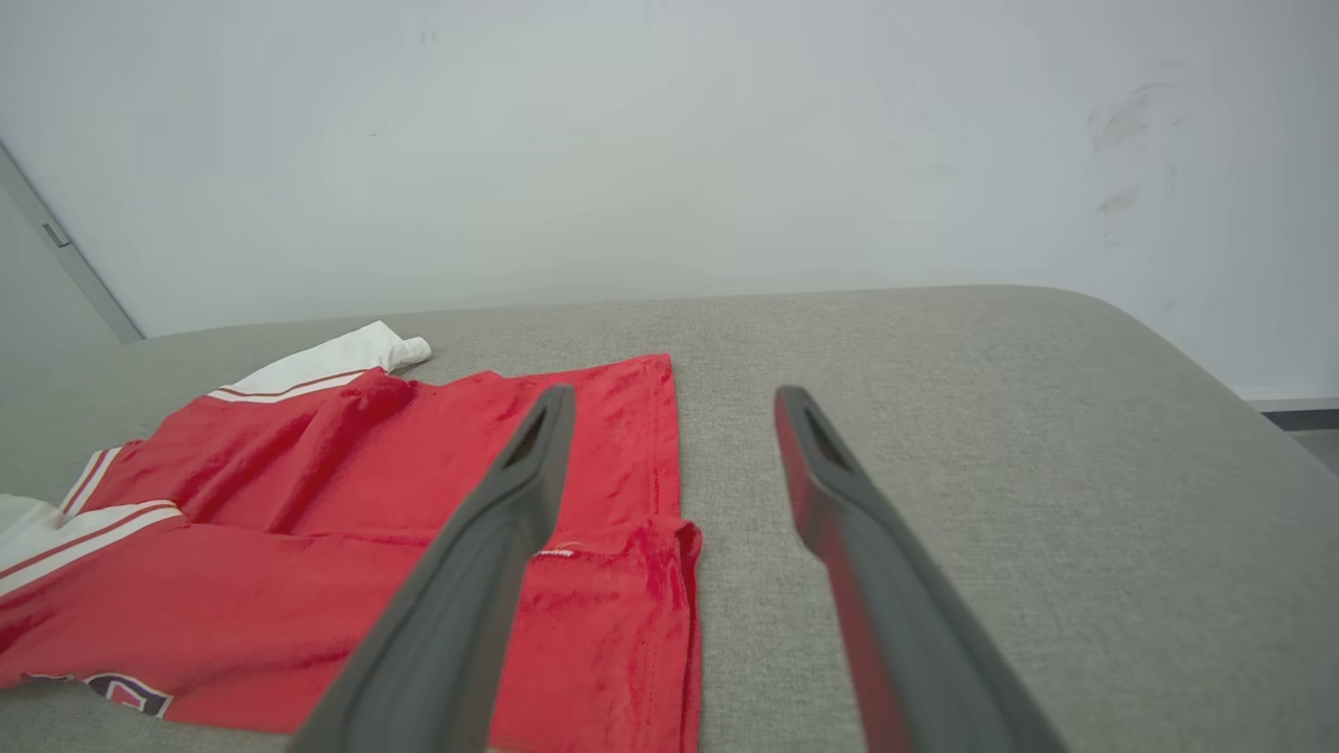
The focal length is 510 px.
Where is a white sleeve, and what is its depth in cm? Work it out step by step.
Location: (327, 364)
Edges: (219, 399), (403, 340)
Apparent span = sqrt((403 - 219)**2 + (399 - 340)**2) = 193 px
Physical span ~ 15.2 cm
Distance = focal length * physical span / apparent span = 510 * 15.2 / 193 = 40.2 cm
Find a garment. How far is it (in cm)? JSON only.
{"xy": [216, 563], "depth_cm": 25.5}
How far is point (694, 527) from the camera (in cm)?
24.2
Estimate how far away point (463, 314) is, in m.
0.520
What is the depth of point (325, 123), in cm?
60.8
